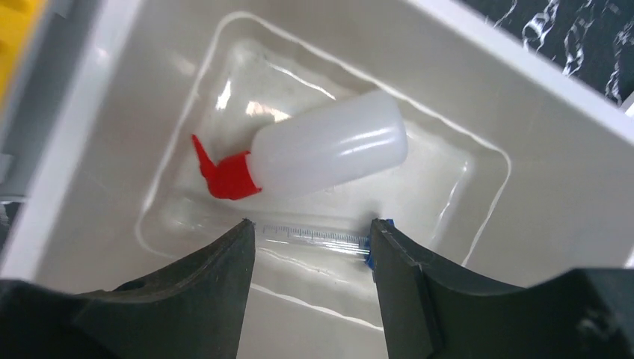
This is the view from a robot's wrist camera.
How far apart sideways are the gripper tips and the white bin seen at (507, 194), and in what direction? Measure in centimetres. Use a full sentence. The TCP must translate sideways to align with the white bin seen at (507, 194), by 16.8cm to the right.
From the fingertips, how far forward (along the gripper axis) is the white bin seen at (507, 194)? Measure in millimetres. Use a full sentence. The fingertips would draw even with the white bin seen at (507, 194) after a forward move of 81mm.
